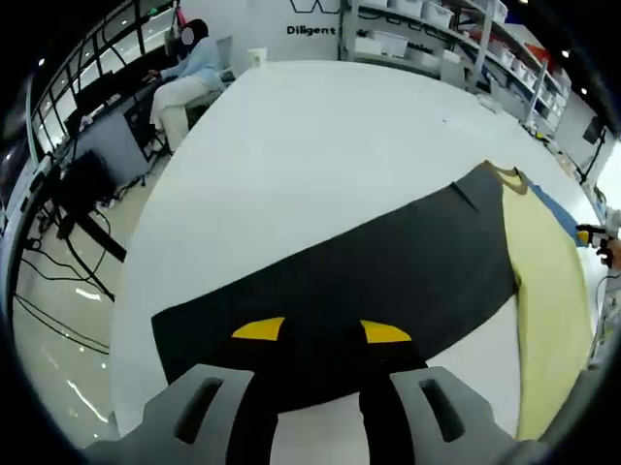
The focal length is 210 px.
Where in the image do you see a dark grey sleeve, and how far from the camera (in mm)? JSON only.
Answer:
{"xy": [369, 271], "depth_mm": 149}

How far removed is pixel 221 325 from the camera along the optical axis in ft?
0.400

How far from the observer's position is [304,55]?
1693 millimetres

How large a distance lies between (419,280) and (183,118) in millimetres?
1927

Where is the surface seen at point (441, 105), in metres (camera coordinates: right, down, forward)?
(0.346, -0.347, 0.405)

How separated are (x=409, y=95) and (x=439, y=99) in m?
0.136

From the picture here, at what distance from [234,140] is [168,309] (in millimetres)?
227

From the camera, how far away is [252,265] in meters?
0.153

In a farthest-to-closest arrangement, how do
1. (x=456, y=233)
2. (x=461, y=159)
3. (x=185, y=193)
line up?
1. (x=461, y=159)
2. (x=185, y=193)
3. (x=456, y=233)

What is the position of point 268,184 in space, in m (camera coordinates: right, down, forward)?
(-0.047, -0.048, 0.201)

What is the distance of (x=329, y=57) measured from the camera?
67.96 inches

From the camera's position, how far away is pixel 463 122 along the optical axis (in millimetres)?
353

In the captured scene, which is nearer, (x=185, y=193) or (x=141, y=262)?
(x=141, y=262)

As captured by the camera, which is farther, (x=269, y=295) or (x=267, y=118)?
(x=267, y=118)

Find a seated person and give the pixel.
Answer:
(189, 73)

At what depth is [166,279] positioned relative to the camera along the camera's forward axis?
14.1 cm

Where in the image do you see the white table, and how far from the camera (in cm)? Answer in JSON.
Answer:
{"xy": [320, 126], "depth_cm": 27.0}

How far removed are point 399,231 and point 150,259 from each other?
0.767ft

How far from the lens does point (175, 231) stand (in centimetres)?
16.9

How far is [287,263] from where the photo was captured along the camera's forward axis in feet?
0.497

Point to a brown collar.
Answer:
(506, 174)
